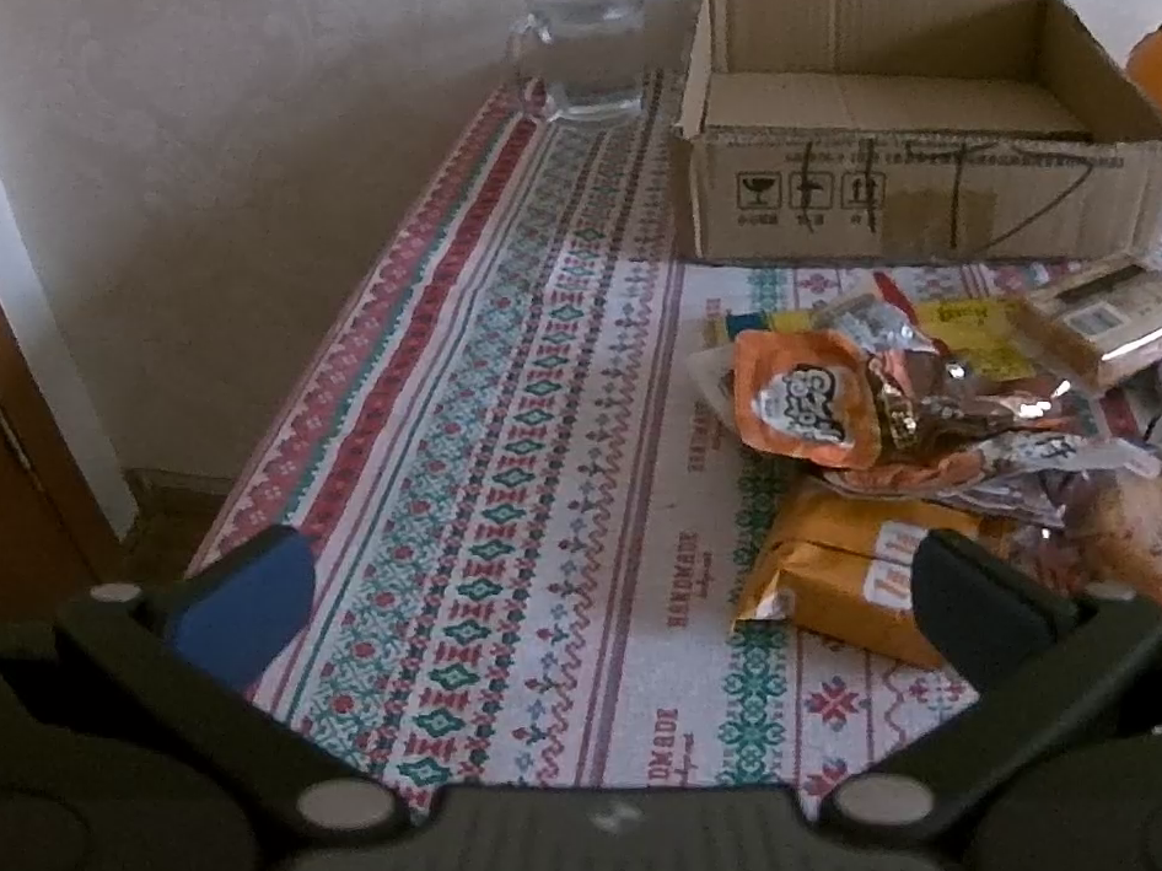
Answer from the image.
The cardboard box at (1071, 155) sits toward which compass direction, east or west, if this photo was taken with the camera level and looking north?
East
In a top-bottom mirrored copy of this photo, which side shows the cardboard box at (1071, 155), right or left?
Right
